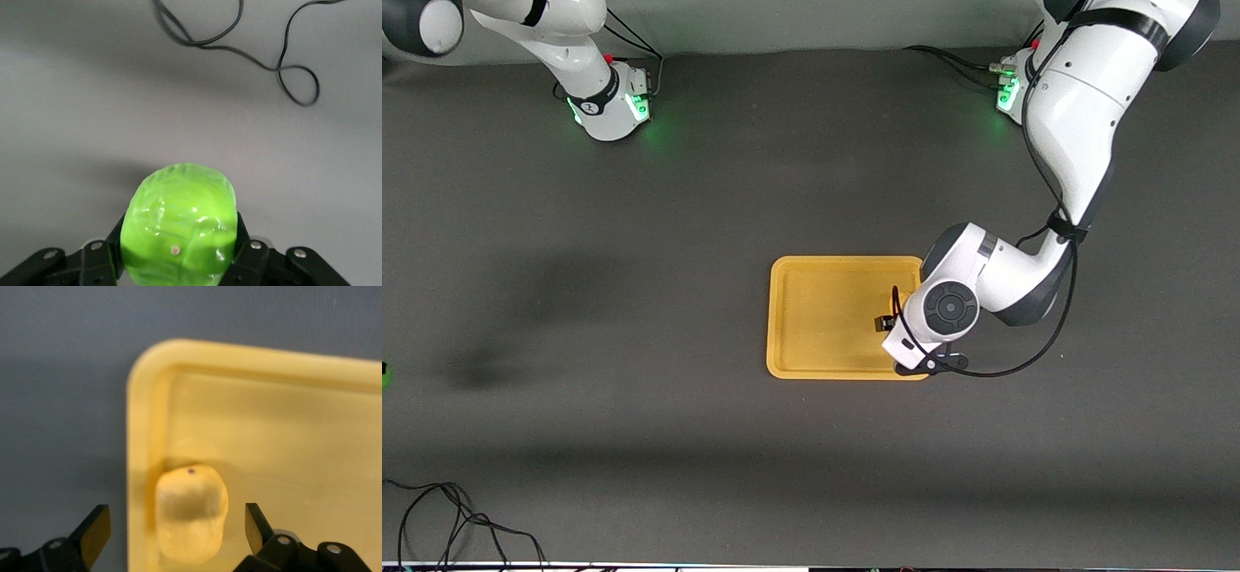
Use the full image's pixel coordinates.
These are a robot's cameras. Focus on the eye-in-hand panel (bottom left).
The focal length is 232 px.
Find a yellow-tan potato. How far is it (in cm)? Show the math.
Position in the image: (191, 515)
Edge pixels: (155, 514), (226, 514)
Apparent size = 226 - 155 = 71 px
True size: about 5.8 cm
Depth = focal length * true size / apparent size = 232 * 5.8 / 71 = 19.0 cm
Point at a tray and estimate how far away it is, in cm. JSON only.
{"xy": [287, 435], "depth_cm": 19.6}
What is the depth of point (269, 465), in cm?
20.7
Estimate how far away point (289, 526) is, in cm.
23.0
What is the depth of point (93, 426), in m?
0.202
